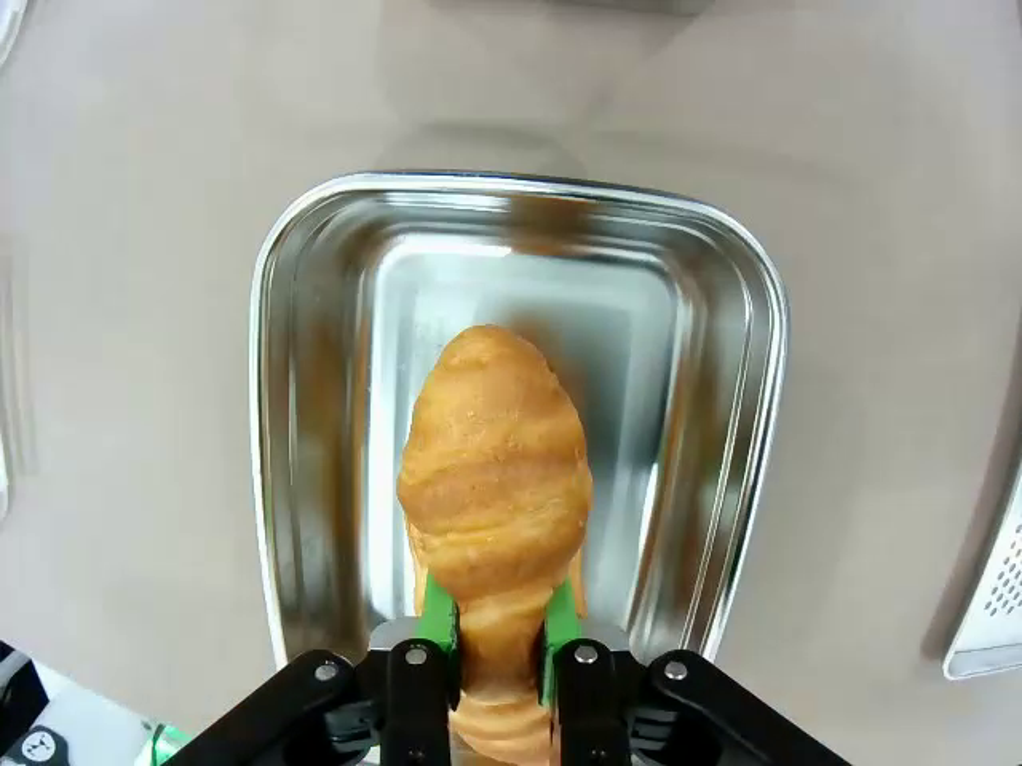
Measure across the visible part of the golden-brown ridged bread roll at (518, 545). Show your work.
Actual size ≈ 3.7 cm
Edge pixels: (408, 538), (579, 550)
Apparent size = √((579 − 408)² + (550 − 538)²) = 171 px
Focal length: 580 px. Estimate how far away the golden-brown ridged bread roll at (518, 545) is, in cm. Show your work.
Depth = focal length × actual size / apparent size = 580 × 3.7 / 171 = 12.5 cm
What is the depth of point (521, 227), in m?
0.162
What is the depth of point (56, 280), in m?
0.192
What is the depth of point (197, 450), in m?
0.205
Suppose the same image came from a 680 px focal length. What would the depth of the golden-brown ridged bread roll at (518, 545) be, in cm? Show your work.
Depth = focal length × actual size / apparent size = 680 × 3.7 / 171 = 14.7 cm
